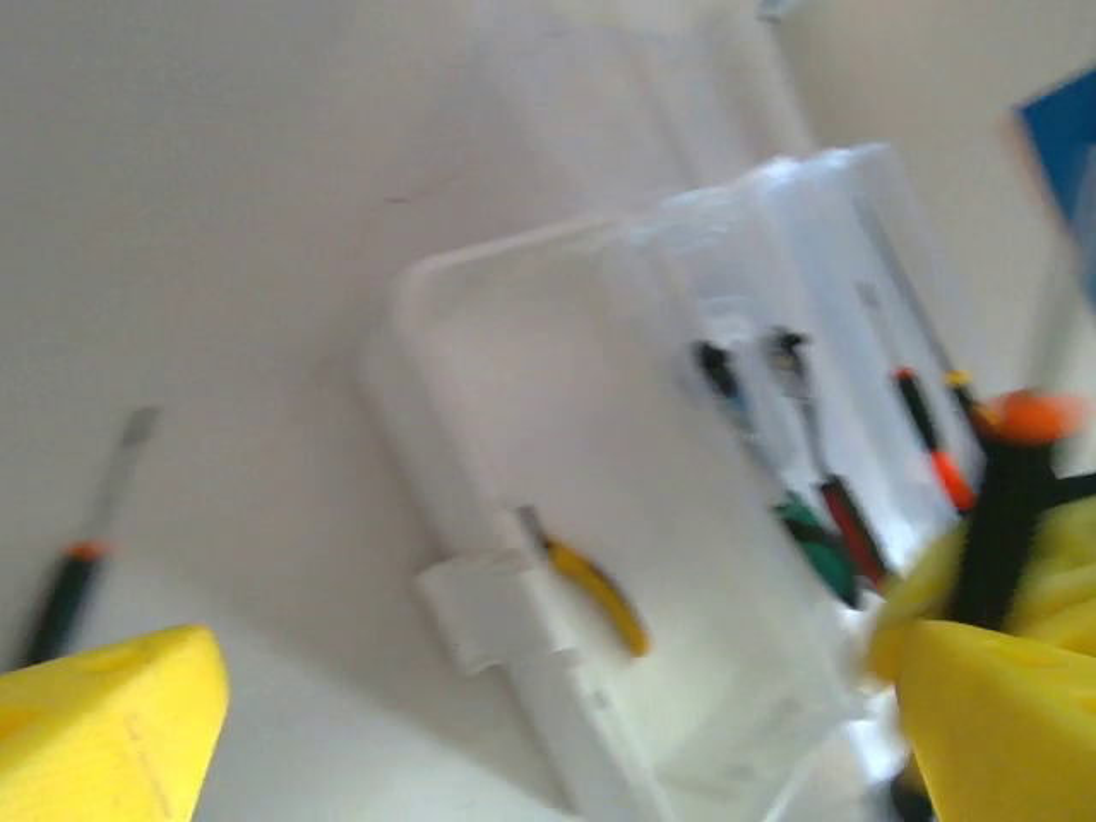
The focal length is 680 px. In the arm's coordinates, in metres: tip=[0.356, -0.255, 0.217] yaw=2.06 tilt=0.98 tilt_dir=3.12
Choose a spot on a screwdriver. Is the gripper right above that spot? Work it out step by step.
Screwdriver: pixel (953, 483)
Going straight down, the gripper lands at: (243, 665)
Gap right in the image ≈ 0.302 m
Gap up in the image ≈ 0.084 m
Image right, in the arm's axes = (cos(yaw), sin(yaw)) = (cos(2.06), sin(2.06)) = (-0.470, 0.883)
Image up, in the arm's axes = (-sin(yaw), cos(yaw)) = (-0.883, -0.470)
Move = gap right × image right + gap up × image up = 0.302 × (-0.470, 0.883) + 0.084 × (-0.883, -0.470) = (-0.216, 0.227) m
Target = tip + move = (0.356, -0.255) + (-0.216, 0.227) = (0.140, -0.028) m
Length of the move = √((-0.216)² + 0.227²) = 0.313 m
Lined up (within 0.02 m)? 0.313 ≥ 0.02, so no
